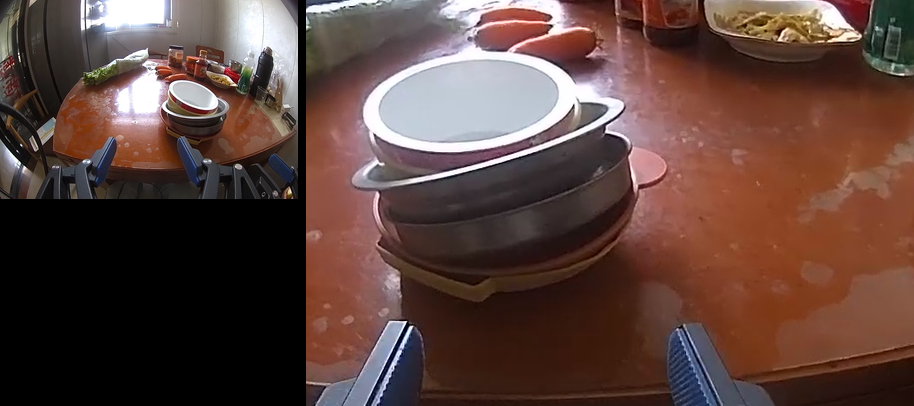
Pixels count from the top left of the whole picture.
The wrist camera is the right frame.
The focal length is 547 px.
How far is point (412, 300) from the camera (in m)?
0.29
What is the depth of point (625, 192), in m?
0.27
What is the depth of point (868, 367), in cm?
21.5
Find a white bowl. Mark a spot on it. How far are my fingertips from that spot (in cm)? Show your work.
Where the fingertips would meet: pixel (556, 342), depth ≈ 12.9 cm
White bowl: pixel (471, 111), depth ≈ 30.7 cm
Ahead = object depth - fingertip depth = 30.7 - 12.9 = 17.8 cm
Right of the fingertips ≈ -4.7 cm
Down from the fingertips ≈ -8.2 cm
Total distance = √(ahead² + right² + down²) = √(17.8² + (-4.7)² + (-8.2)²) = 20.2 cm
